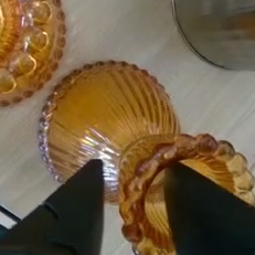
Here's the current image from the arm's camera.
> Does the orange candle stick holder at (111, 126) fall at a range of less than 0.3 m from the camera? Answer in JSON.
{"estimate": true}
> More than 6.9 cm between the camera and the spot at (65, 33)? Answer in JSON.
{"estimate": true}
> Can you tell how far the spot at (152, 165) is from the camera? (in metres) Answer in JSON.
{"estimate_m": 0.098}
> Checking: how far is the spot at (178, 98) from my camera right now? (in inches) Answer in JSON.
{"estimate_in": 7.5}
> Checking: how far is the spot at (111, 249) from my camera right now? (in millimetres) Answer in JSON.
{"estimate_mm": 198}
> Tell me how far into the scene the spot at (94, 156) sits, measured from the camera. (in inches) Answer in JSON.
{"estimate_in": 5.1}
